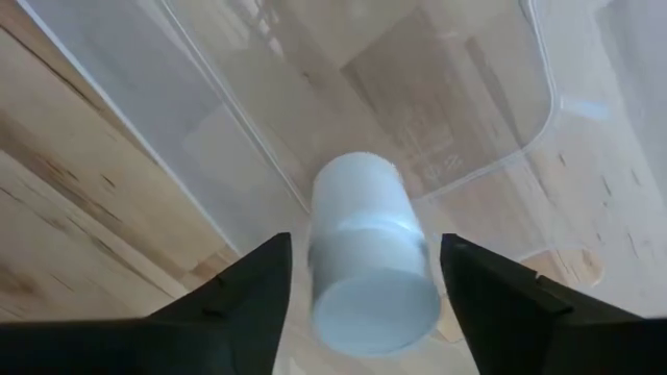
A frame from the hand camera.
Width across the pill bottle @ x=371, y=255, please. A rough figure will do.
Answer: 36 mm
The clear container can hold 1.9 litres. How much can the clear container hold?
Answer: The clear container can hold 1.9 litres.
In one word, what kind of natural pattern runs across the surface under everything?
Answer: Woodgrain
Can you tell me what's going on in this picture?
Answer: A white, rounded cylindrical object sits between two dark gripper fingers, above a clear container on a wooden surface.
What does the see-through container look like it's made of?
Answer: Clear plastic
